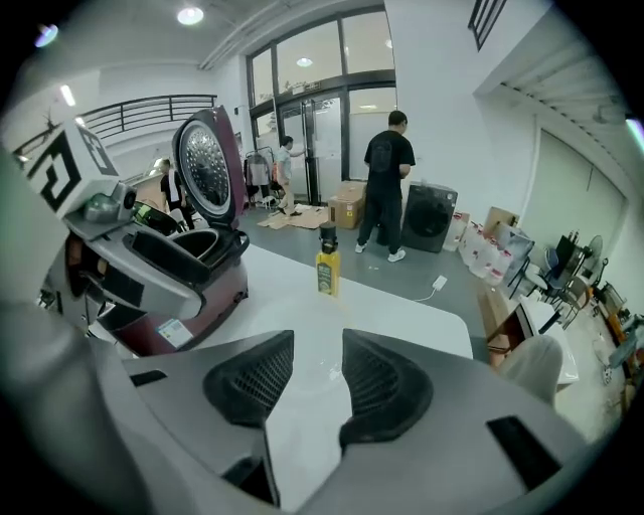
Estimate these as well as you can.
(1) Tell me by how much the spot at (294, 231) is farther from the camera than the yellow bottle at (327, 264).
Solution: approximately 2.23 m
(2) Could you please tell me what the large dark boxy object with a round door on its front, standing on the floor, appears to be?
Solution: A front-loading washing machine or dryer
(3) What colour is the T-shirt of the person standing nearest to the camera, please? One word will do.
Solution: Black
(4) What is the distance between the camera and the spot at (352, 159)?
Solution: approximately 2.62 m
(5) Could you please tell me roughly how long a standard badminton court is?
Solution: A standard badminton court is about 13.4 metres long.
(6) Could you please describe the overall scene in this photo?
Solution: A gripper with dark, textured pads reaches over a white table in a bright indoor room with tall windows and doors. A bottle and a maroon appliance with its lid open are on the table. People are standing in the background, near cardboard and assorted household items.
